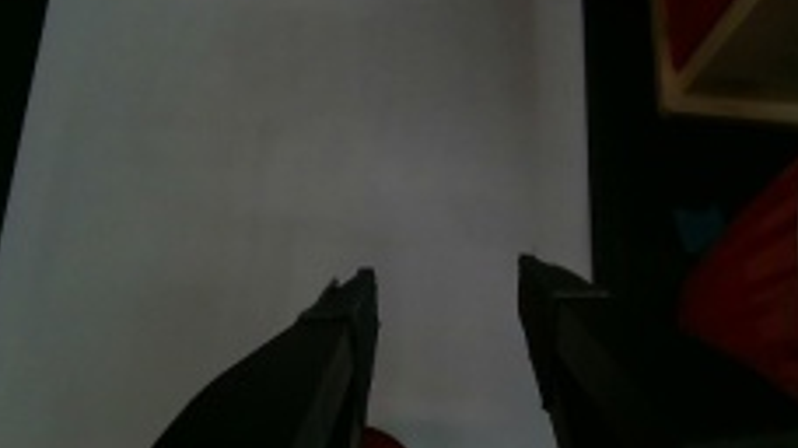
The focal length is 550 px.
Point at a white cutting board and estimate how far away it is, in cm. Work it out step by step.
Location: (264, 78)
Endpoints: (8, 223), (586, 223)
Apparent size = 586 − 8 = 578 px
Actual size ≈ 27.1 cm
Depth = focal length × actual size / apparent size = 550 × 27.1 / 578 = 25.8 cm
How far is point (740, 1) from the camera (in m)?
0.236
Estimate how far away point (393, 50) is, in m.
0.281
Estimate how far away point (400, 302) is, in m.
0.255
